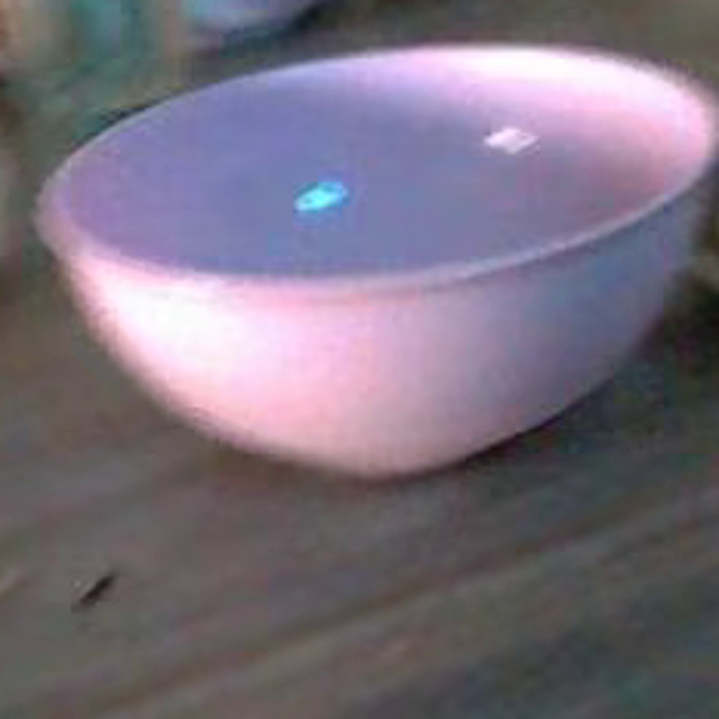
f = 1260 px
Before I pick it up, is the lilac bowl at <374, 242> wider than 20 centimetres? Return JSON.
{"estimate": false}
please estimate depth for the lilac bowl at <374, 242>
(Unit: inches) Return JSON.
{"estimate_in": 12.6}
